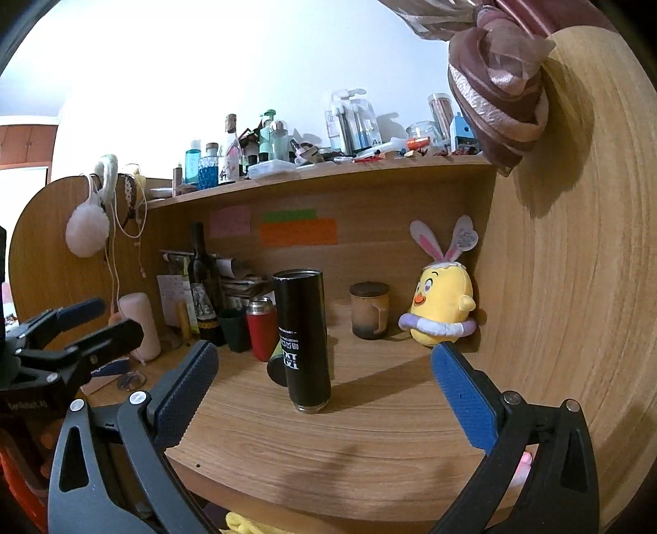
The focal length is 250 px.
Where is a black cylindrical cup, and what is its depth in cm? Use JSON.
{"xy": [297, 288], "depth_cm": 29.6}
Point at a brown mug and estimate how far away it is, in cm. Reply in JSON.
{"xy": [370, 301], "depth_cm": 53.3}
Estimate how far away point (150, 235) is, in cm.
55.3
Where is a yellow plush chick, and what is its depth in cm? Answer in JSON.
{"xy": [443, 293], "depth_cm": 43.8}
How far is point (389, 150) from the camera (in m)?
0.366
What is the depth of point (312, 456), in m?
0.250
